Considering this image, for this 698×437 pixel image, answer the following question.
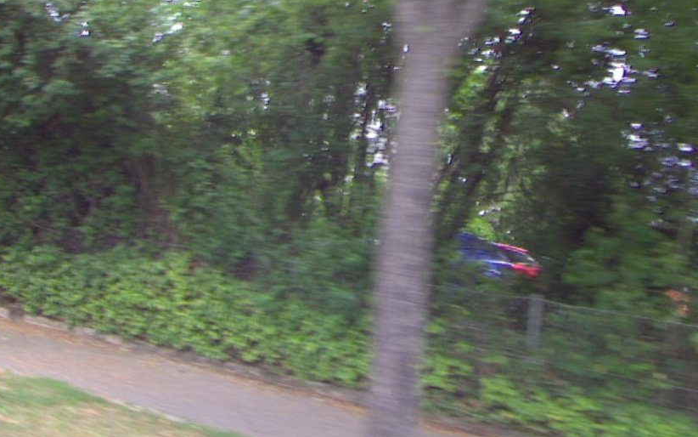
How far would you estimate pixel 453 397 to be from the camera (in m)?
7.36

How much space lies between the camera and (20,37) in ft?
30.1

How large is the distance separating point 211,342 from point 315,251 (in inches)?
55.1

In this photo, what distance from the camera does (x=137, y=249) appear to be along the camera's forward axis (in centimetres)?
902

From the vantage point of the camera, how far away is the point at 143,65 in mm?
8565

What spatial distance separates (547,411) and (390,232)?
3521mm

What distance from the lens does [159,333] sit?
8.70m

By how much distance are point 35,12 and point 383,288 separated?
5.17m

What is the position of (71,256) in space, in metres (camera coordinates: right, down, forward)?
(-3.24, 0.42, 9.45)

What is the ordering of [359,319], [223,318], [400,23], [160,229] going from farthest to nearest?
[160,229] → [223,318] → [359,319] → [400,23]

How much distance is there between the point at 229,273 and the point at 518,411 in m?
3.18

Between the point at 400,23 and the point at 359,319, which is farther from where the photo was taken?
the point at 359,319

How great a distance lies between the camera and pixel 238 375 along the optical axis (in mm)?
8233

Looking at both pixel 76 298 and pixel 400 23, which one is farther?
pixel 76 298

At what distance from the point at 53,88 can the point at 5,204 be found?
2581 millimetres

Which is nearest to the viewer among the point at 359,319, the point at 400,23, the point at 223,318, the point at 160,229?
the point at 400,23

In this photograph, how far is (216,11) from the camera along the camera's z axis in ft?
18.5

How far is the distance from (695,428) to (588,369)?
0.88 metres

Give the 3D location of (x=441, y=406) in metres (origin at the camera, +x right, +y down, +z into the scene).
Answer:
(0.78, 1.57, 7.39)

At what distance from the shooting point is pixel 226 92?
28.3ft

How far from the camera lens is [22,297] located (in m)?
9.70

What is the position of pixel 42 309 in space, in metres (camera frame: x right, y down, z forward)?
(-3.60, 1.03, 9.49)
